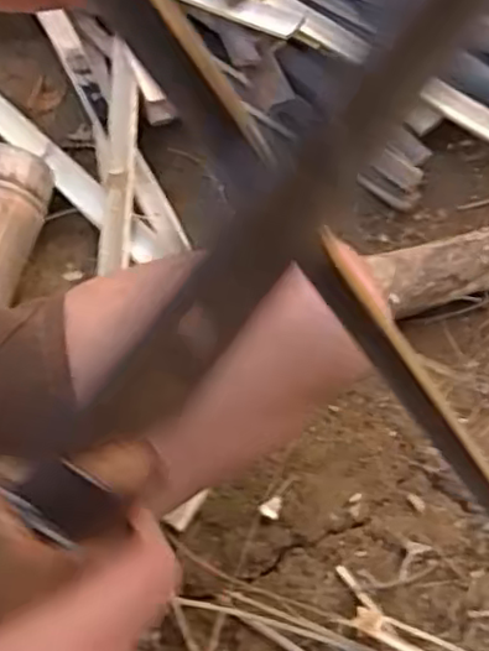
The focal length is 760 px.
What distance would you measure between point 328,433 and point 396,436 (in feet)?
0.220

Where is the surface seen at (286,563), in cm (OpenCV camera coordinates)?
(4.1, 21.5, 70.3)

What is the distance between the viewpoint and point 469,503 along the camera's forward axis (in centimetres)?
71.4

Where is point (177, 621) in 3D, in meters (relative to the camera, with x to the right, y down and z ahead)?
(-0.055, 0.259, 0.696)

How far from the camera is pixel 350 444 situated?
2.442 ft

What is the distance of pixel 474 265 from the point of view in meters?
0.758

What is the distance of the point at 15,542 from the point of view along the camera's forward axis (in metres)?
0.180

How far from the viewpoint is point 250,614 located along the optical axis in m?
0.685

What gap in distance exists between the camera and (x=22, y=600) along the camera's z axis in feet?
0.571

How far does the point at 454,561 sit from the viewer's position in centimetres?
69.0

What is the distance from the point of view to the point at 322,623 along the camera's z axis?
2.210 feet

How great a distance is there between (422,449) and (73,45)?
0.633 metres

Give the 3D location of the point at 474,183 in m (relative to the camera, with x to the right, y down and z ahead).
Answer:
(0.276, -0.169, 0.876)

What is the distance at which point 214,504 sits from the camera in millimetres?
728

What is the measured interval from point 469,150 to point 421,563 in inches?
19.27
